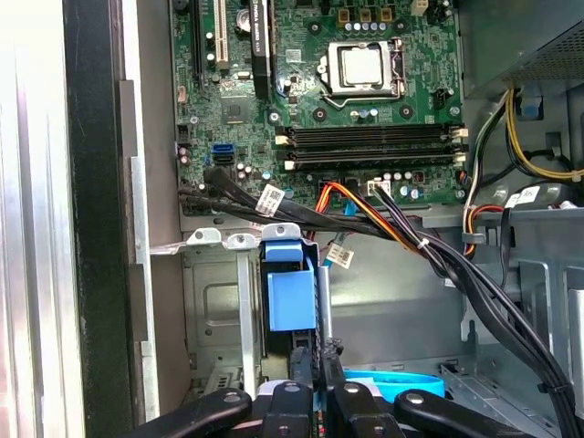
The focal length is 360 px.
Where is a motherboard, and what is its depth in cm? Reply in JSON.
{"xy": [303, 95], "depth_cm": 30.5}
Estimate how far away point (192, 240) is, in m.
0.159
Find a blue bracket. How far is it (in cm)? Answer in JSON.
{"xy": [290, 289], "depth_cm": 16.2}
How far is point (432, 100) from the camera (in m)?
0.312
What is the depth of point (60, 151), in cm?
30.7
